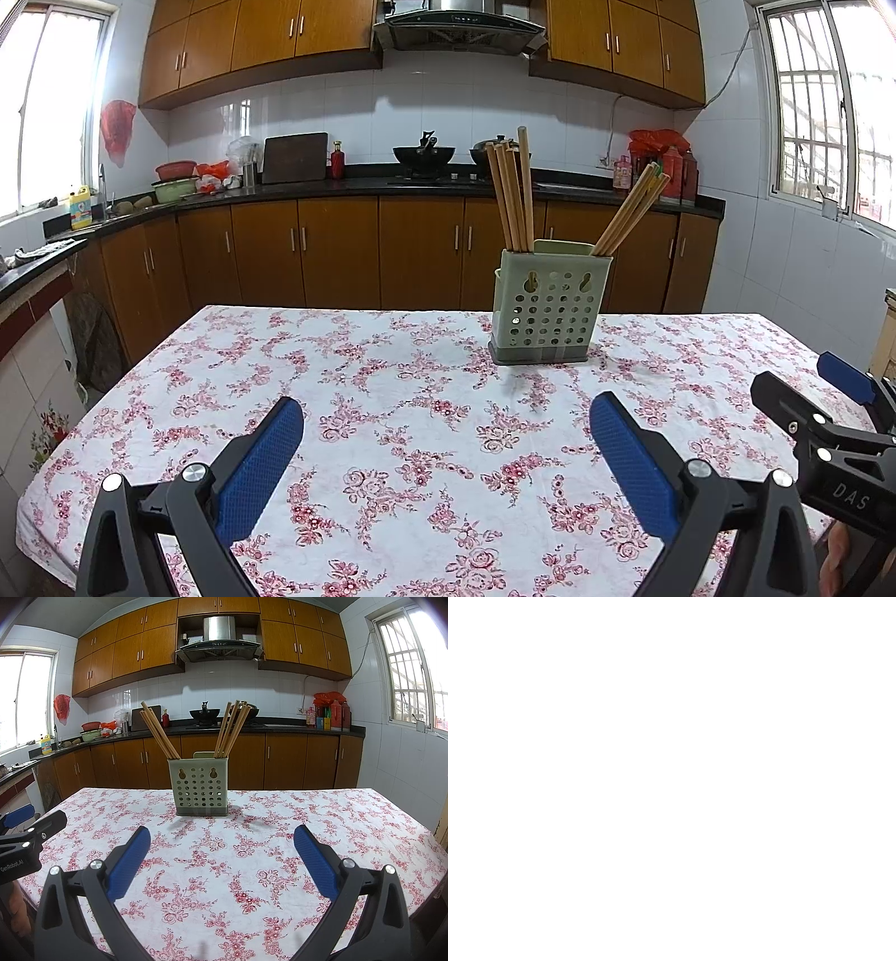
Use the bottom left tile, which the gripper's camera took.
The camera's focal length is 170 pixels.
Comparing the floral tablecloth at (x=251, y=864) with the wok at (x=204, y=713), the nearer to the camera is the floral tablecloth.
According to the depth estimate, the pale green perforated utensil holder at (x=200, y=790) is 0.390 m from the camera.
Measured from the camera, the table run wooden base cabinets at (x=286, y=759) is 1.541 m away.
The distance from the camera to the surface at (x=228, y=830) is 0.359 m.
